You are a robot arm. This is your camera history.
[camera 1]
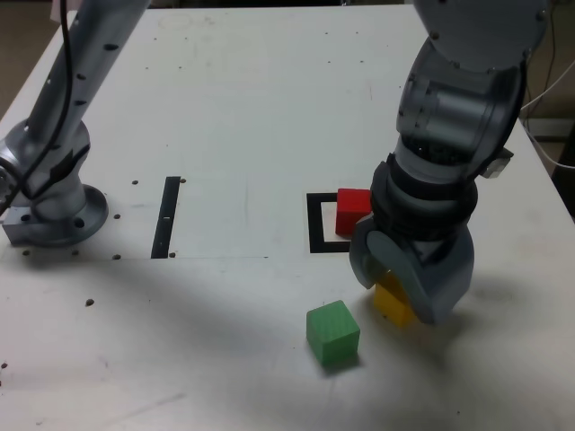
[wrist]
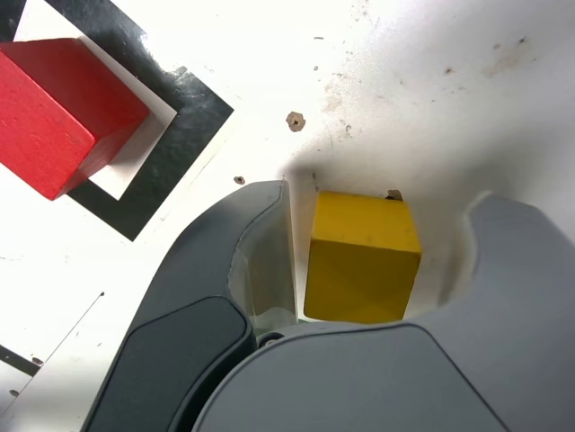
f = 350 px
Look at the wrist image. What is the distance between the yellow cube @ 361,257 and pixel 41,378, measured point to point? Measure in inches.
11.7 in

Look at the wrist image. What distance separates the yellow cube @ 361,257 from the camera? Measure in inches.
4.9 in

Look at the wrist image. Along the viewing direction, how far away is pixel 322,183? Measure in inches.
6.3 in

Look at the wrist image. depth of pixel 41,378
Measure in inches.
11.1 in

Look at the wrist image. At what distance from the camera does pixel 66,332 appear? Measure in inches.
9.7 in

